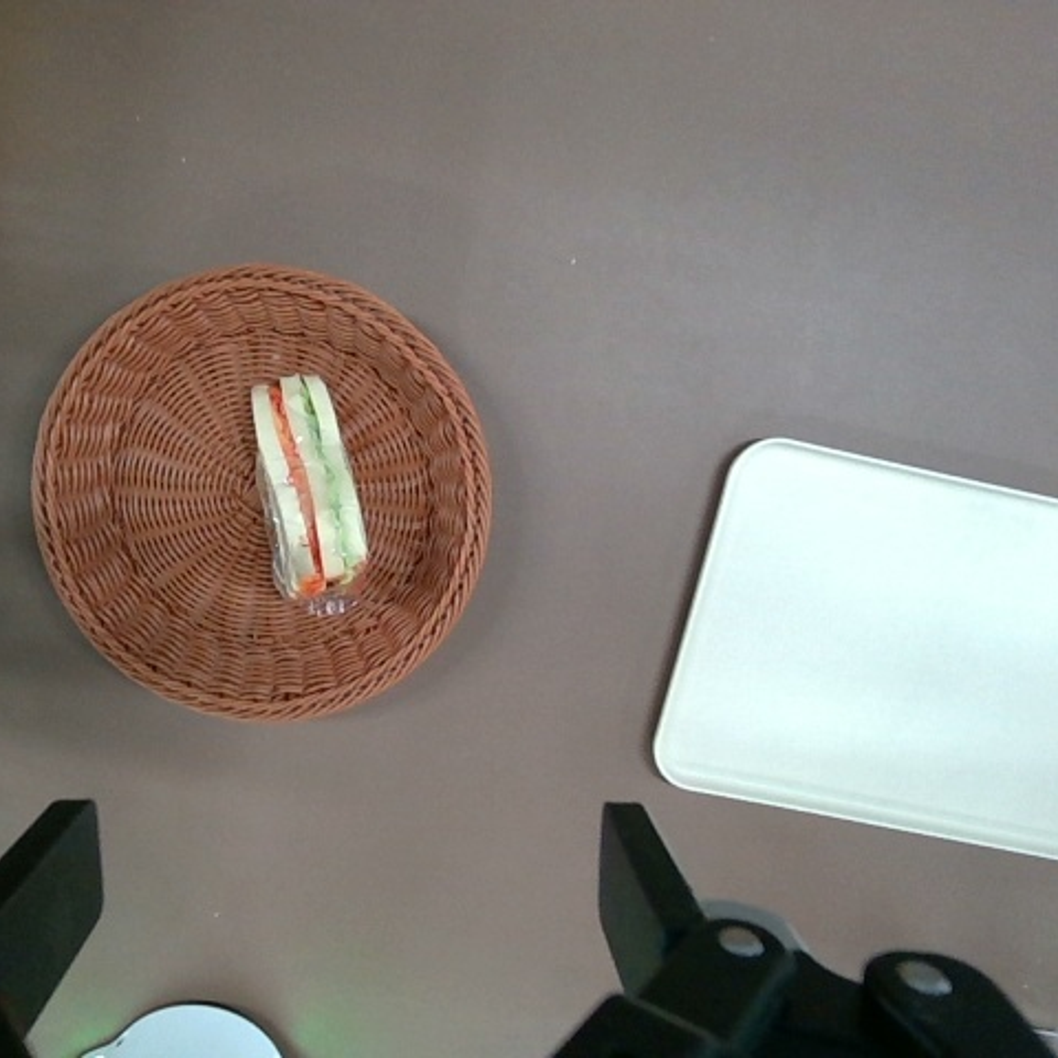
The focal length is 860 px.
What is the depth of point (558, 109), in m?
0.563
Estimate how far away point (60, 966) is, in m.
0.132
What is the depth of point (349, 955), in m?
0.665
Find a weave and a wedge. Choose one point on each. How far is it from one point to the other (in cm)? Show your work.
Weave: pixel (131, 505), depth ≈ 59.0 cm
Wedge: pixel (309, 488), depth ≈ 51.7 cm
Difference in the image plane ≈ 13.3 cm
Depth difference = 59.0 - 51.7 = 7.3 cm
Distance = √(difference in the image plane² + depth difference²) = √(13.3² + 7.3²) = 15.2 cm
